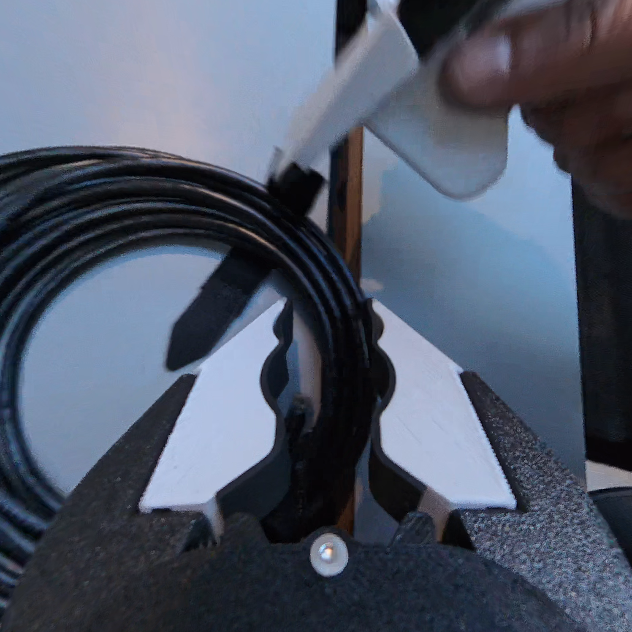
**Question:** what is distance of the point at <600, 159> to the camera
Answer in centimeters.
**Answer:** 11.7 centimeters

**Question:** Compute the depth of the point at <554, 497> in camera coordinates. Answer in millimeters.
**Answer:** 59 millimeters

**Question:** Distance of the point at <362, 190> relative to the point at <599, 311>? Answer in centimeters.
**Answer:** 46.5 centimeters

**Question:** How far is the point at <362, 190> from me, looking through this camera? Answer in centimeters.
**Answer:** 21.0 centimeters

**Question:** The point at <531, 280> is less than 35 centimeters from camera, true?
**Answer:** Yes

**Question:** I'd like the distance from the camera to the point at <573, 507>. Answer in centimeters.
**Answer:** 5.7 centimeters

